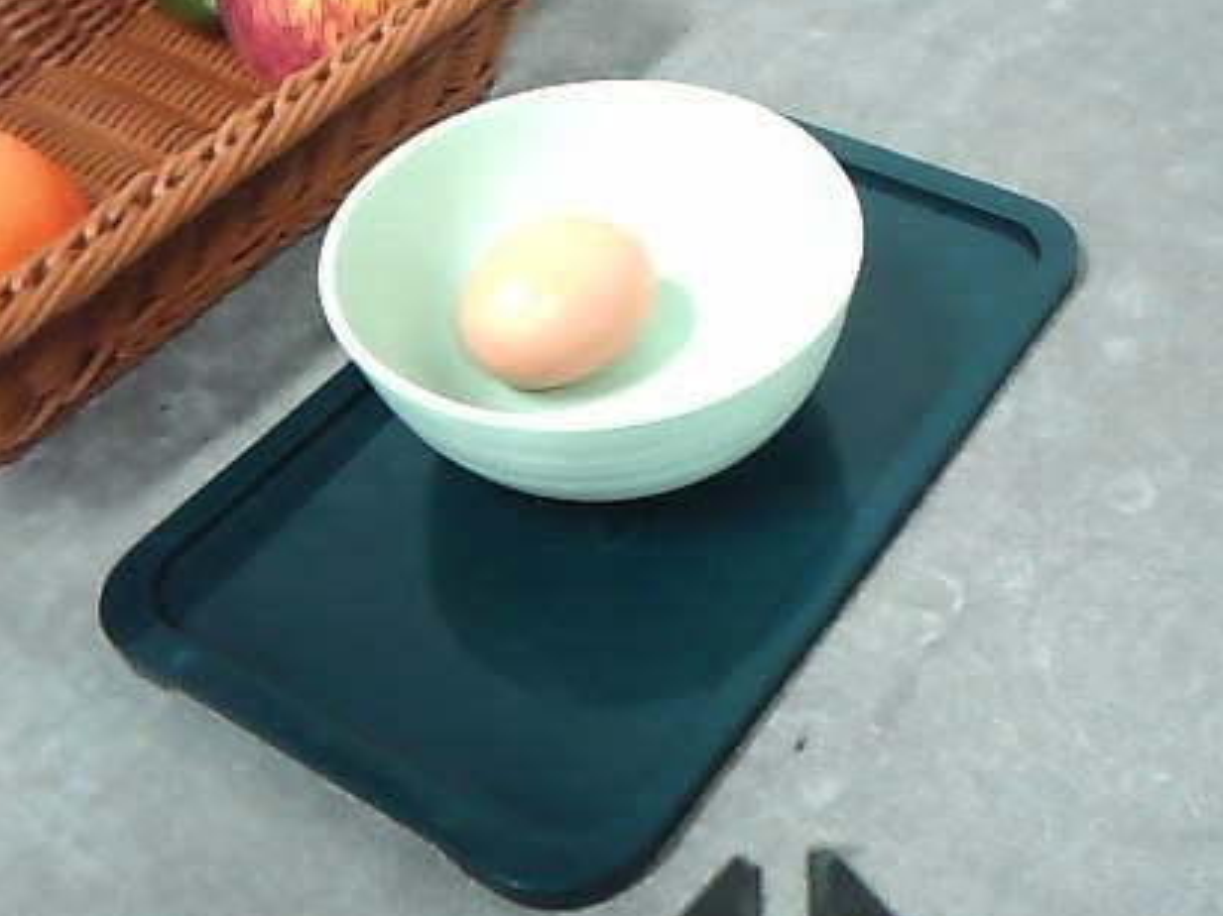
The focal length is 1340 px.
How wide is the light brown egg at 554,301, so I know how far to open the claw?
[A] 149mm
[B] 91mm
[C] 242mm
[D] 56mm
[D]
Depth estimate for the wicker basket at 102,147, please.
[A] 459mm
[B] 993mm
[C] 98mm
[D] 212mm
[A]
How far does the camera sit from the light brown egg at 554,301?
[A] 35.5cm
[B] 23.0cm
[A]
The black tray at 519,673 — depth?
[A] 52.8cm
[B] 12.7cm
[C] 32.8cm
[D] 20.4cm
[C]
